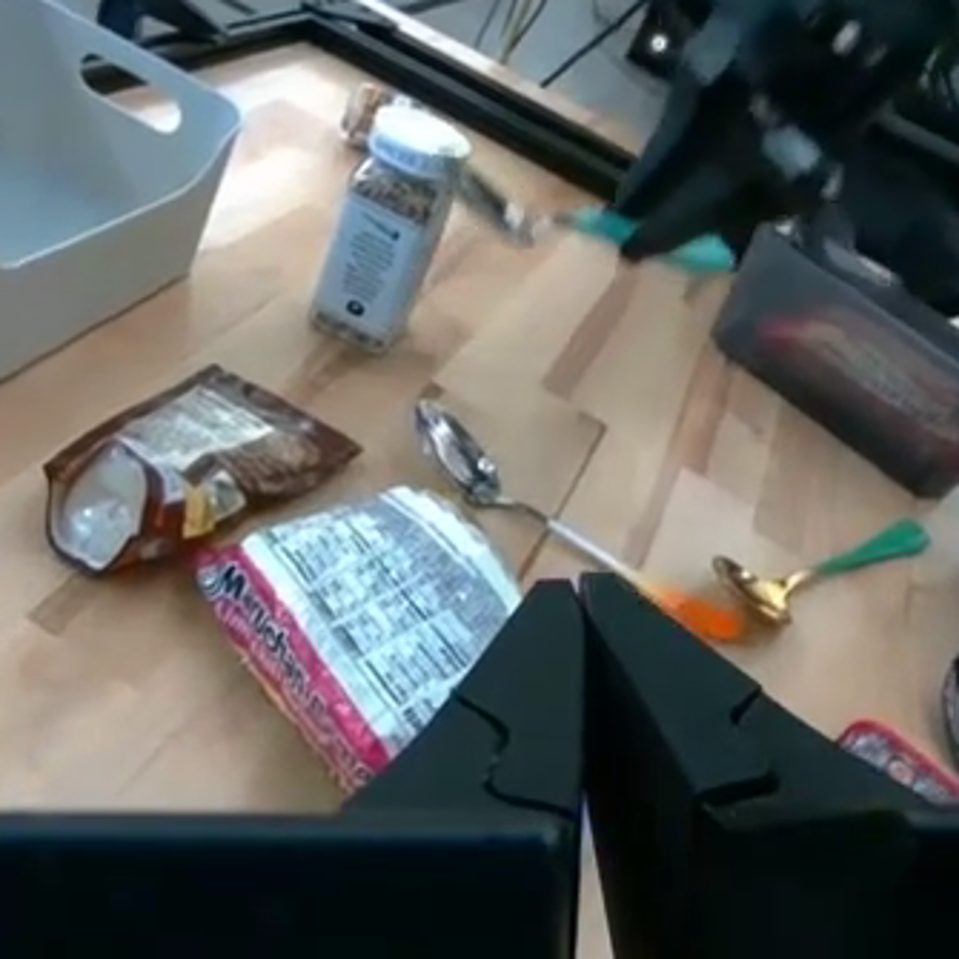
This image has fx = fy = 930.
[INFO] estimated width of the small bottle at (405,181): 45 mm.
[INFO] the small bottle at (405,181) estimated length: 112 mm.
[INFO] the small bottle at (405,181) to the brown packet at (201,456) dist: 151 mm.
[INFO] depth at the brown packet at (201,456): 344 mm.
